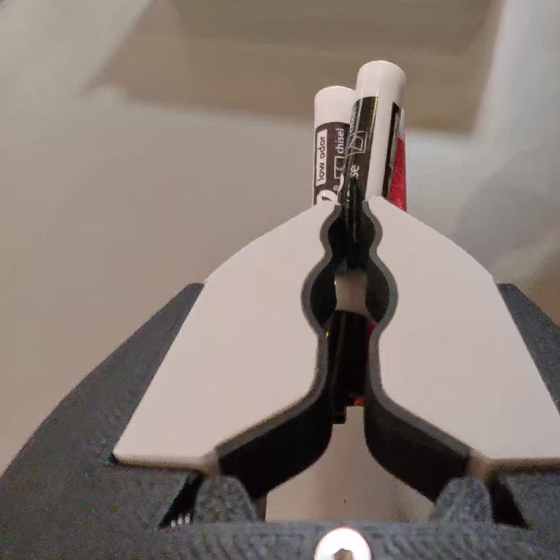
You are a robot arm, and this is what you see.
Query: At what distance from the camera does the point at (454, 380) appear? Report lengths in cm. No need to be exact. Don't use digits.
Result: seven centimetres
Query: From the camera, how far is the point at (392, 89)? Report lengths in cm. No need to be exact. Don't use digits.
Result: sixteen centimetres
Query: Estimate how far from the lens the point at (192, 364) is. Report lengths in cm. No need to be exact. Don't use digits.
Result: eight centimetres
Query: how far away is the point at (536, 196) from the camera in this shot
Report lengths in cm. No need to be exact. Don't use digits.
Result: twenty-three centimetres
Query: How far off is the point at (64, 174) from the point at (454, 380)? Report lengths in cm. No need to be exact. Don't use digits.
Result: thirty-two centimetres
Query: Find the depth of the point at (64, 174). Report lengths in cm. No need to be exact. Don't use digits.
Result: thirty-three centimetres
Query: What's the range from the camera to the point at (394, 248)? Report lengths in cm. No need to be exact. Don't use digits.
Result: ten centimetres
